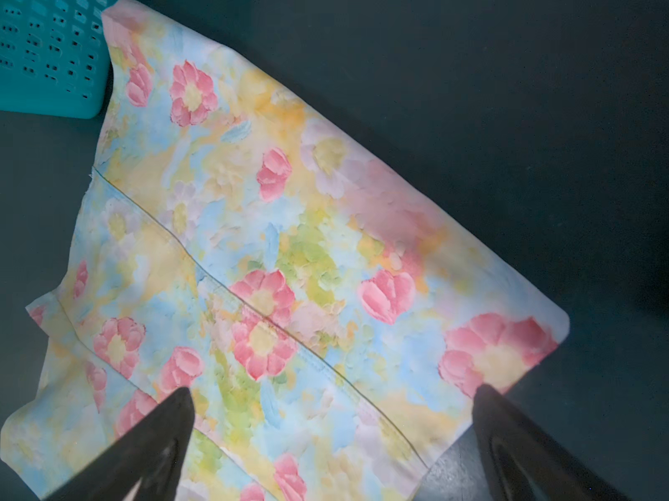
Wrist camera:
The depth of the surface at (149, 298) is 0.239 m.
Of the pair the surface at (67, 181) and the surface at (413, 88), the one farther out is the surface at (67, 181).
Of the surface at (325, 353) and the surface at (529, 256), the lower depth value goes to the surface at (529, 256).
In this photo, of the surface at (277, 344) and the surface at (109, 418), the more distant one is the surface at (109, 418).
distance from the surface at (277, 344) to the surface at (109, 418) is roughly 0.185 m
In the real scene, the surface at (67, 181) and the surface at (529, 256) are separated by 0.438 m, point to point.
